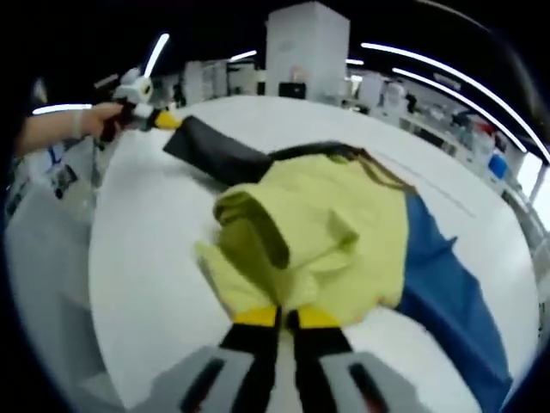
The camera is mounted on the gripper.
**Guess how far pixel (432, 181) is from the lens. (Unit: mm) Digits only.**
306

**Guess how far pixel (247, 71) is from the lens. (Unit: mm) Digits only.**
3706

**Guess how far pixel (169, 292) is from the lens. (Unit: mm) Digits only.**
127

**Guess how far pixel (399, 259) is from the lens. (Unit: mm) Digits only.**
147

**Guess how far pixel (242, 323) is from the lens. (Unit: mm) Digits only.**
86

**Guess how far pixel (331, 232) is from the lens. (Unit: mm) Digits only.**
144

